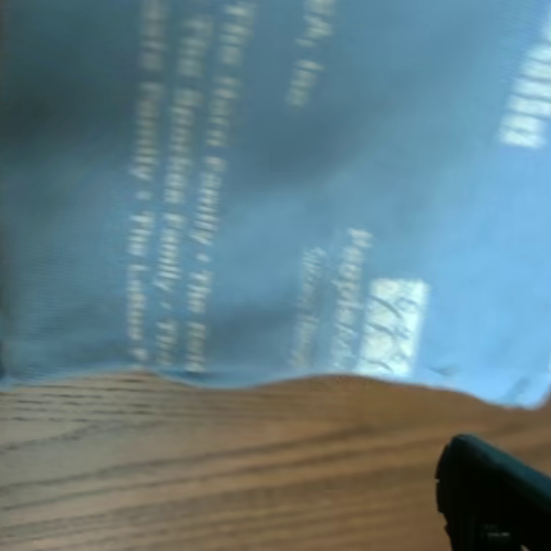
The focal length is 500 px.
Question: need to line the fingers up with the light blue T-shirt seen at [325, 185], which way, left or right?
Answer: Right.

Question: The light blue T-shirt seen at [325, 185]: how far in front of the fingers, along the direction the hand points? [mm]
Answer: About 72 millimetres.

